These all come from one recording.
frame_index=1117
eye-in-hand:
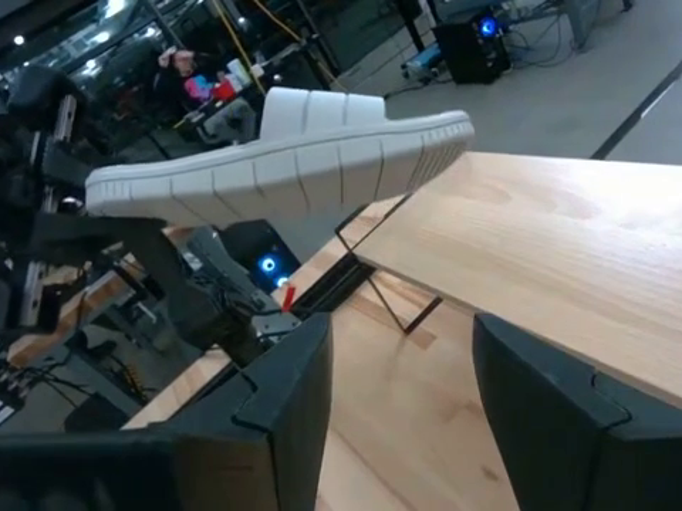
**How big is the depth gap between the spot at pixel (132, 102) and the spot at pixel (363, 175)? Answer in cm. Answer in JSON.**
{"estimate_cm": 420}

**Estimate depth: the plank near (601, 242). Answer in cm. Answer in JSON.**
{"estimate_cm": 35}

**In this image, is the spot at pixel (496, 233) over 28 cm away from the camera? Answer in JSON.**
{"estimate": true}

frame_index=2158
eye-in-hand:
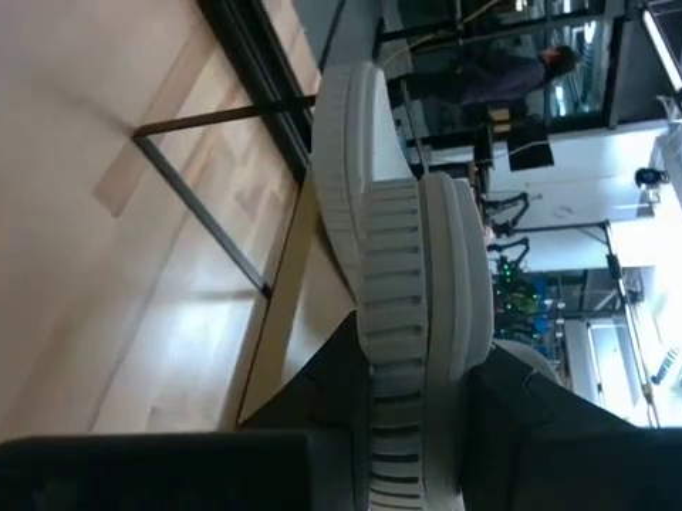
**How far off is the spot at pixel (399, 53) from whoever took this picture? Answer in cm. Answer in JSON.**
{"estimate_cm": 459}

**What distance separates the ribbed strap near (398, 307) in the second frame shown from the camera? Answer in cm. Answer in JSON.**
{"estimate_cm": 8}

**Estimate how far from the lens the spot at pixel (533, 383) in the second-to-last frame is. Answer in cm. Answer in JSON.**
{"estimate_cm": 8}

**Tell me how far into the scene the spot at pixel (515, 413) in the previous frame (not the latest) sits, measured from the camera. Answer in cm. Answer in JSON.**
{"estimate_cm": 8}

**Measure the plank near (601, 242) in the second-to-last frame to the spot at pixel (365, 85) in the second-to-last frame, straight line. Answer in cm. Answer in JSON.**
{"estimate_cm": 496}

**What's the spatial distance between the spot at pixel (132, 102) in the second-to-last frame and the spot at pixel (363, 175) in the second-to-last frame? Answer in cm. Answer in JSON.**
{"estimate_cm": 485}

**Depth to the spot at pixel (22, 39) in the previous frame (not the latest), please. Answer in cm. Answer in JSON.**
{"estimate_cm": 417}

